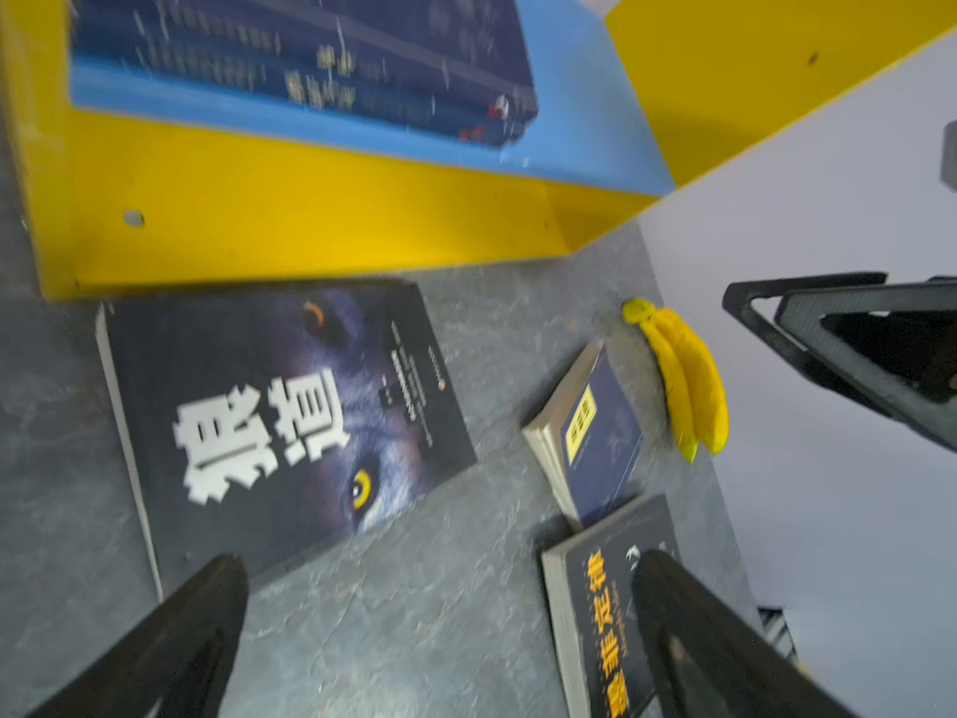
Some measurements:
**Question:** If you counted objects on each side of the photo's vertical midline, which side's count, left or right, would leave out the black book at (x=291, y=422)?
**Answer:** right

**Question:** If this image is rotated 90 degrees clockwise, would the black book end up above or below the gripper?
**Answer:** above

